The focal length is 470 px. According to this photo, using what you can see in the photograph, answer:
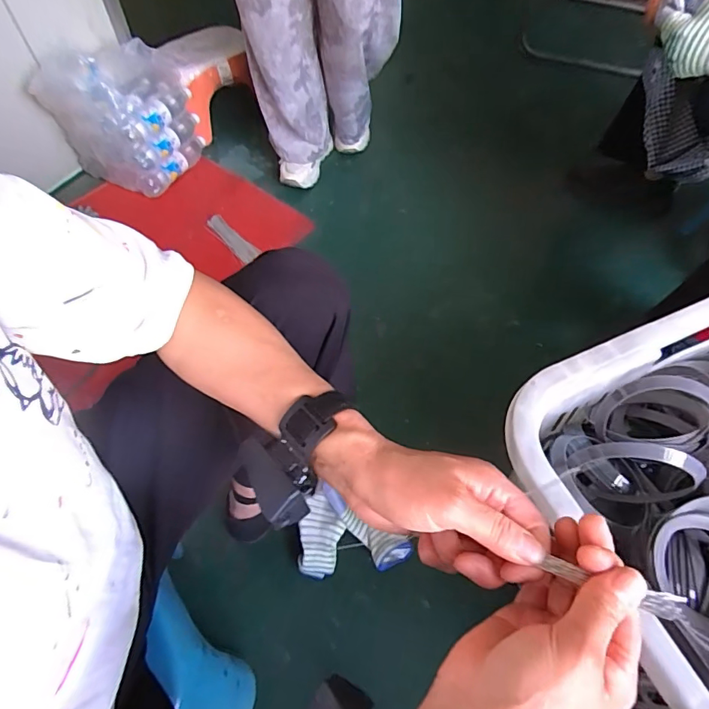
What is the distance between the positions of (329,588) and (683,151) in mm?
964

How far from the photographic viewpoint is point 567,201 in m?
1.146

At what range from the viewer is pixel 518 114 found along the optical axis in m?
1.327

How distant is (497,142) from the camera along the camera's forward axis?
1.288 meters

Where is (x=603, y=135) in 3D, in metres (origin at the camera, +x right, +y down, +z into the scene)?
(0.589, -0.517, 1.106)

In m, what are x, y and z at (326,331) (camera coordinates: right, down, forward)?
(-0.027, -0.022, 0.443)

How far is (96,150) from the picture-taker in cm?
114.5

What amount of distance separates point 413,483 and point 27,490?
0.220 metres

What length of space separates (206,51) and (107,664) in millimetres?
1465

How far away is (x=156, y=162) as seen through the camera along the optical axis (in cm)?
117.2

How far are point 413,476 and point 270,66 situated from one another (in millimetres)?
1024

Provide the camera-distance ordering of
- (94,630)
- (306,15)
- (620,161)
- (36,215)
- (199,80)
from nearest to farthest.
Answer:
(36,215), (94,630), (306,15), (620,161), (199,80)

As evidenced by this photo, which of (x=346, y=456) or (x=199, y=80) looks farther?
(x=199, y=80)

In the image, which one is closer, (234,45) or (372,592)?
(372,592)

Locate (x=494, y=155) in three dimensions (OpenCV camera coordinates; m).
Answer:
(0.378, -0.536, 1.266)

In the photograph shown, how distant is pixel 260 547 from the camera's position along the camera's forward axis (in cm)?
74.9

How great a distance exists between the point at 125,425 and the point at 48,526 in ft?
0.854

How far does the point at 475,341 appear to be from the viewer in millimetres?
1000

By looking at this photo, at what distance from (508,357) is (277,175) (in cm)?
78.3

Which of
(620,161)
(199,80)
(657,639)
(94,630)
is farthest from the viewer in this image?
(199,80)

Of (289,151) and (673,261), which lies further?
(289,151)

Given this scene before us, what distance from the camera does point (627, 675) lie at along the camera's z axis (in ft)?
0.822

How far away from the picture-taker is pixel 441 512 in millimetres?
281
